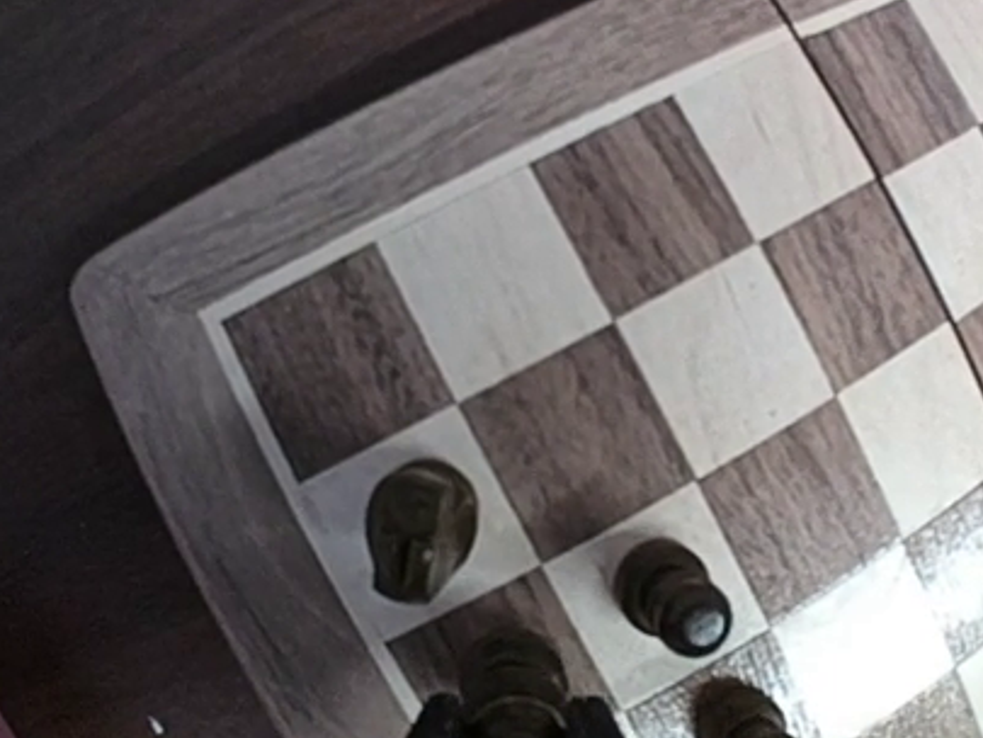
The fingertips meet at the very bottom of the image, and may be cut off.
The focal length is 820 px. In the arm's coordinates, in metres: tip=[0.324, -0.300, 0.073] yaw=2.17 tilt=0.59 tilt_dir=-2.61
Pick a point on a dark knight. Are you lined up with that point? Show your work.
Dark knight: pixel (418, 530)
Going straight down, the gripper lands at: (518, 730)
Offset right in the picture ≈ -0.013 m
Offset up in the picture ≈ 0.026 m
Picture right, in the arm's axes = (cos(yaw), sin(yaw)) = (cos(2.17), sin(2.17)) = (-0.564, 0.826)
Picture up, in the arm's axes = (-sin(yaw), cos(yaw)) = (-0.826, -0.564)
Move = offset right × picture right + offset up × picture up = -0.013 × (-0.564, 0.826) + 0.026 × (-0.826, -0.564) = (-0.014, -0.025) m
Goal = tip + move = (0.324, -0.300) + (-0.014, -0.025) = (0.310, -0.325) m
Length of the move = √((-0.014)² + (-0.025)²) = 0.029 m
Lined up (within 0.02 m)? 0.029 ≥ 0.02, so no
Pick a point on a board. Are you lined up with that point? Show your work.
Board: pixel (683, 260)
Going straight down, the gripper lands at: (518, 730)
Offset right in the picture ≈ 0.030 m
Offset up in the picture ≈ 0.068 m
Picture right, in the arm's axes = (cos(yaw), sin(yaw)) = (cos(2.17), sin(2.17)) = (-0.564, 0.826)
Picture up, in the arm's axes = (-sin(yaw), cos(yaw)) = (-0.826, -0.564)
Move = offset right × picture right + offset up × picture up = 0.030 × (-0.564, 0.826) + 0.068 × (-0.826, -0.564) = (-0.073, -0.014) m
Goal = tip + move = (0.324, -0.300) + (-0.073, -0.014) = (0.251, -0.314) m
Length of the move = √((-0.073)² + (-0.014)²) = 0.074 m
Lined up (within 0.02 m)? 0.074 ≥ 0.02, so no
